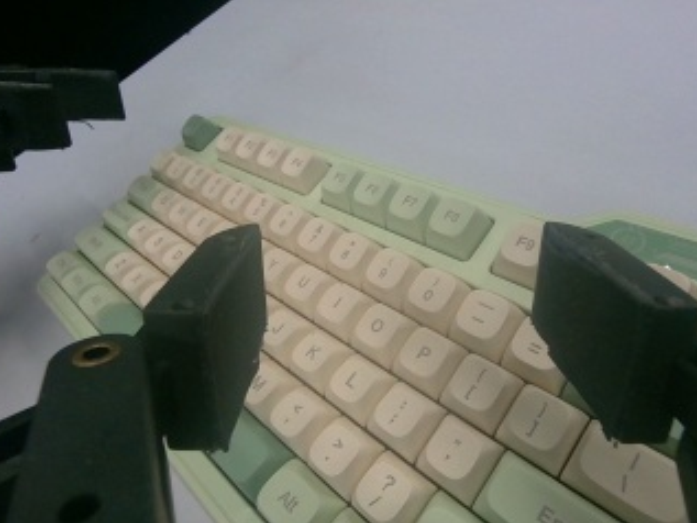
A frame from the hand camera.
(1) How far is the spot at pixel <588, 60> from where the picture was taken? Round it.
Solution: 0.25 meters.
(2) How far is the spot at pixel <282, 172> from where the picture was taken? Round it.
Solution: 0.22 meters.
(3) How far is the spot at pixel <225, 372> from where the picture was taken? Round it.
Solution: 0.08 meters.
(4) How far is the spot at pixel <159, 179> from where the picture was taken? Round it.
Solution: 0.27 meters.
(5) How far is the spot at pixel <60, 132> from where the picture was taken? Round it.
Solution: 0.20 meters.
